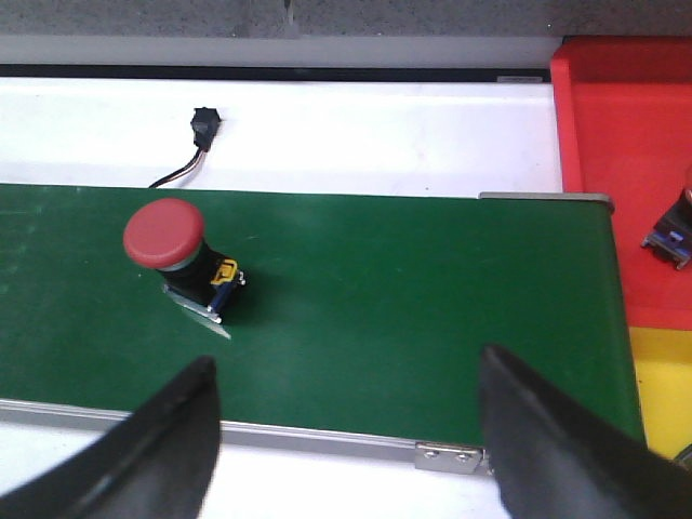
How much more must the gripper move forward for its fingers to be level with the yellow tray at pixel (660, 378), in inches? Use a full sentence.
Moving straight along its axis, the tool tip reaches the level of the yellow tray at pixel (660, 378) after 7.2 in.

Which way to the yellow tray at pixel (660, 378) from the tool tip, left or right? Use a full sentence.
For alignment with the yellow tray at pixel (660, 378), the direction of travel is right.

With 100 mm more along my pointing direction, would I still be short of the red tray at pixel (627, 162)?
Yes.

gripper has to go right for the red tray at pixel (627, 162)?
Yes.

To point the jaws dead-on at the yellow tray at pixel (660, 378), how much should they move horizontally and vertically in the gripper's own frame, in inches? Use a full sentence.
The alignment correction needed for the yellow tray at pixel (660, 378) in the end effector's frame is 7.4 in right and 4.7 in down.

